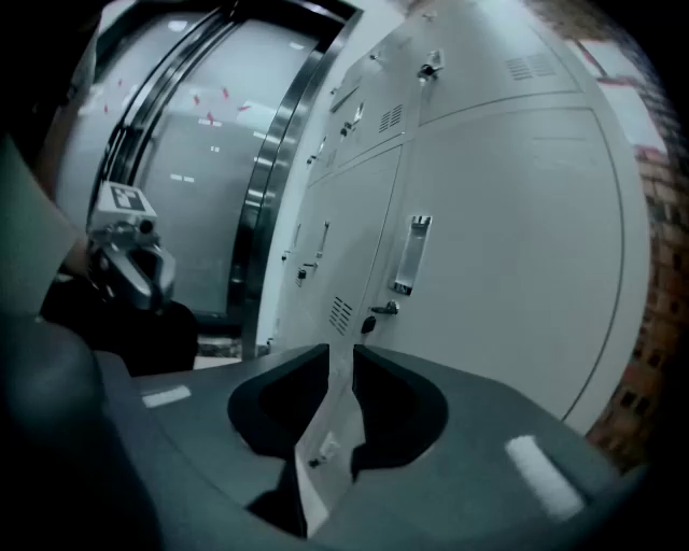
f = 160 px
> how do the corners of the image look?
dark and vignetted, with fisheye distortion
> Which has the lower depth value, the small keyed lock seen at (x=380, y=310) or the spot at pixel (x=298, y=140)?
small keyed lock seen at (x=380, y=310)
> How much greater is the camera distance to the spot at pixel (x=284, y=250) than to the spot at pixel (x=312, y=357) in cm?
68.4
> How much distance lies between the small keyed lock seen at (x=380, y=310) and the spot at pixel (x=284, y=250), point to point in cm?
65.7
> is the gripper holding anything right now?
no, its jaws look empty and nothing is gripped between them.
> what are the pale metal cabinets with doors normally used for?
storing things securely
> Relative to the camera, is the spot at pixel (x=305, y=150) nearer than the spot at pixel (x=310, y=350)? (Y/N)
N.
